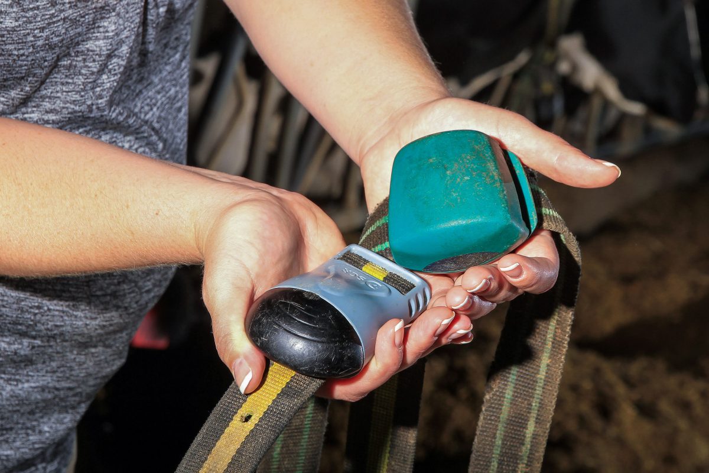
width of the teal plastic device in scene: 3 inches.
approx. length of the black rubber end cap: 2 inches.
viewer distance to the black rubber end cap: 20 inches.
